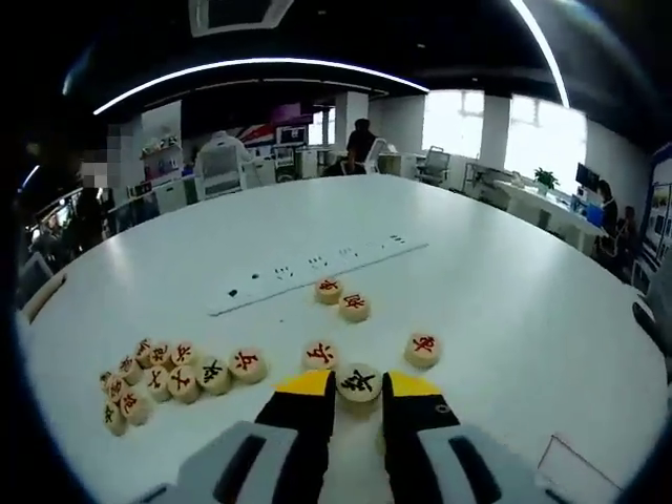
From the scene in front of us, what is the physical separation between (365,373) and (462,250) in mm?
258

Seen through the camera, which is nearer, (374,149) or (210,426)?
(210,426)

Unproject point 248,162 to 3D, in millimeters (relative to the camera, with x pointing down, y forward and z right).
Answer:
(-1206, 2037, -1133)

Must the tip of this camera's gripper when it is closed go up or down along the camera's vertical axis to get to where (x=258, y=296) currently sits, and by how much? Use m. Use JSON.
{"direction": "up", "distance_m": 0.025}

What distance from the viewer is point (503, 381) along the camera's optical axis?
0.126 metres

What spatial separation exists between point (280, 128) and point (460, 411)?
3.256 metres

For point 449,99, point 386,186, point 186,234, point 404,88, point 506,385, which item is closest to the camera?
point 506,385

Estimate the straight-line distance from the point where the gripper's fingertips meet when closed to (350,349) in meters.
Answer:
0.039

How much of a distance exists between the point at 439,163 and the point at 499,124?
5.862 feet

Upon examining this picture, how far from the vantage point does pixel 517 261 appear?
0.285m

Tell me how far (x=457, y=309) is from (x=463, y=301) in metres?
0.016

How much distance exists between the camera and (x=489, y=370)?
138 millimetres

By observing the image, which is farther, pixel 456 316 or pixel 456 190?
pixel 456 190

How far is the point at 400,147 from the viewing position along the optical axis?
5256 millimetres

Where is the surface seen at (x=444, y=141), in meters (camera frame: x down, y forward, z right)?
(-3.034, 4.180, 2.166)

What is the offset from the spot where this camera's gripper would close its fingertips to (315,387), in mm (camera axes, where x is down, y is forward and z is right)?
(1, -35, -13)

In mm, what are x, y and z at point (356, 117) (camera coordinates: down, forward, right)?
(-4232, 5004, 139)

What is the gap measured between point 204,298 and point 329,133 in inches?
264.14

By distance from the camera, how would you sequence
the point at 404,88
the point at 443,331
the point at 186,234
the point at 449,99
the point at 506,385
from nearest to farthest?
the point at 506,385 → the point at 443,331 → the point at 186,234 → the point at 449,99 → the point at 404,88

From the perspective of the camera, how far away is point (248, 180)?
2045mm

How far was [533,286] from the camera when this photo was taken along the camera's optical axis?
229 millimetres

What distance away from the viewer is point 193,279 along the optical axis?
230mm

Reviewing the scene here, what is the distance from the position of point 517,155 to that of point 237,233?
15.827 feet

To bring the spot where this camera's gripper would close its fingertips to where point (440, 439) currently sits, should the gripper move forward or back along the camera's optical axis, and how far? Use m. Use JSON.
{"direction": "back", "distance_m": 0.076}

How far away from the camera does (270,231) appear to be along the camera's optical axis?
1.154ft

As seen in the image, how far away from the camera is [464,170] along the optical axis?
12.699ft

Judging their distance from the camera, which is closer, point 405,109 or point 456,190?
point 456,190
